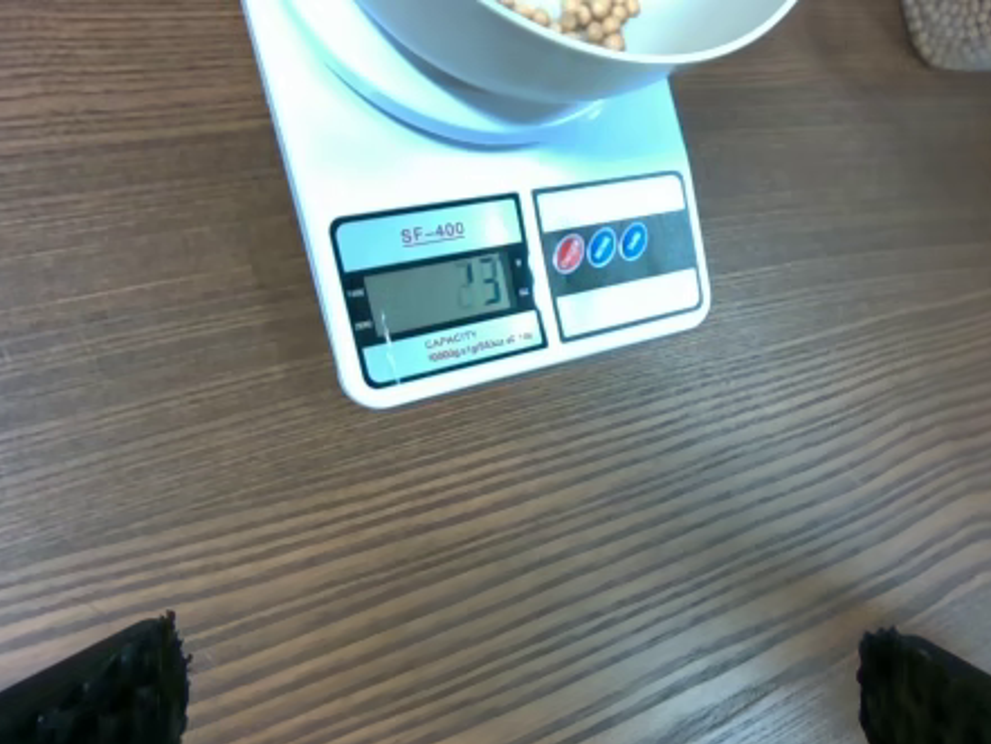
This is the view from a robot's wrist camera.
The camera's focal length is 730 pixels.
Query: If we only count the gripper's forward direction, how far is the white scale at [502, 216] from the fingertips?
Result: Approximately 18.5 cm.
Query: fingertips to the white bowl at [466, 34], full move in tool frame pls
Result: Shift 1.9 cm left, 7.6 cm up and 13.6 cm forward.
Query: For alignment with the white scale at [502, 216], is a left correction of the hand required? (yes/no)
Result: Yes
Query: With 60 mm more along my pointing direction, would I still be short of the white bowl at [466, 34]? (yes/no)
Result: Yes
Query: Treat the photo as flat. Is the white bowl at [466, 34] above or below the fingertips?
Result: In the photo, the white bowl at [466, 34] is above the fingertips.
